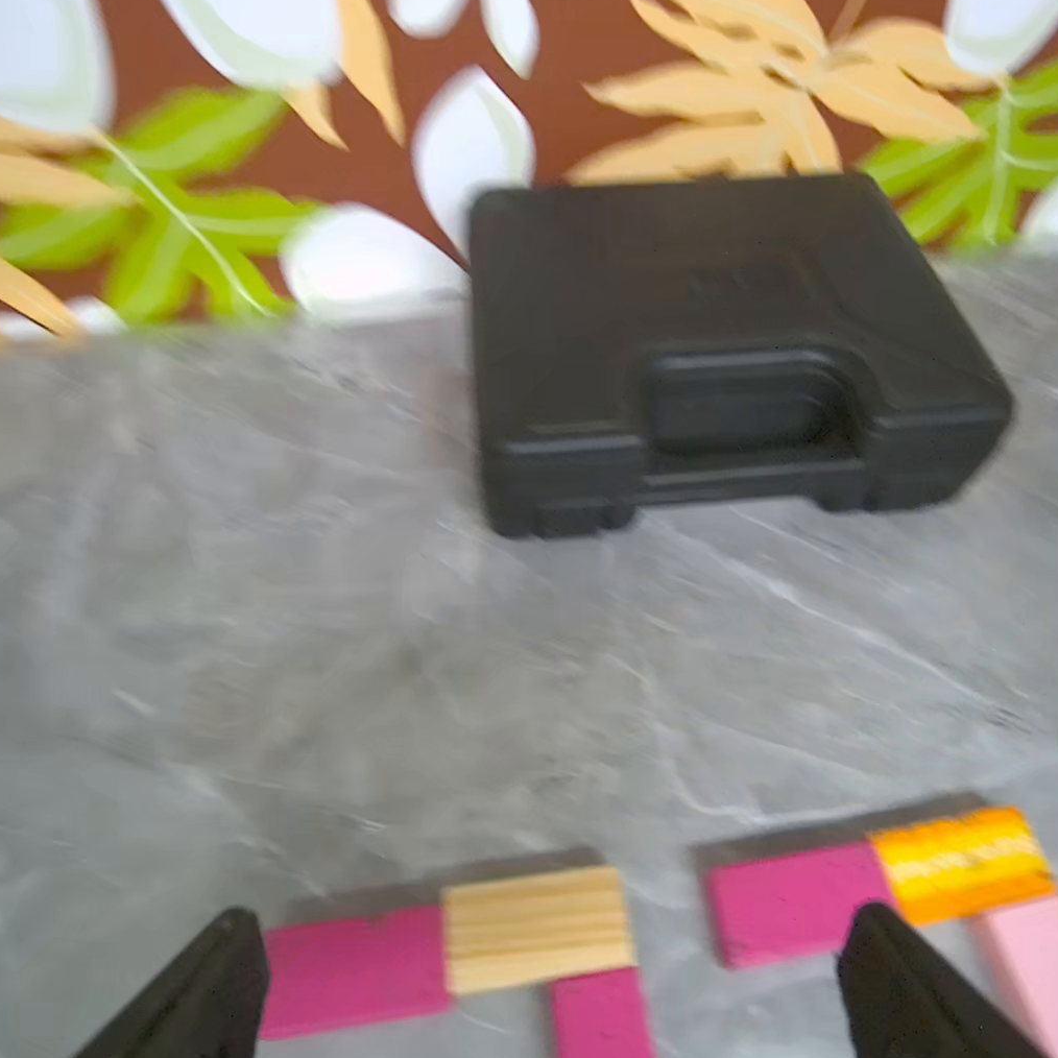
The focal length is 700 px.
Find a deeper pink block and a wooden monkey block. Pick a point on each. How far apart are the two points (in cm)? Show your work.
Deeper pink block: at (349, 970), depth ≈ 22.2 cm
Wooden monkey block: at (544, 928), depth ≈ 23.1 cm
Gap across the image ≈ 6.2 cm
Depth gap = 23.1 - 22.2 = 0.9 cm
Total distance = √(gap across the image² + depth gap²) = √(6.2² + 0.9²) = 6.3 cm
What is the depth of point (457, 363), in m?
0.396
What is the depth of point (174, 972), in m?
0.080
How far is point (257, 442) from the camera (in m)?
0.361
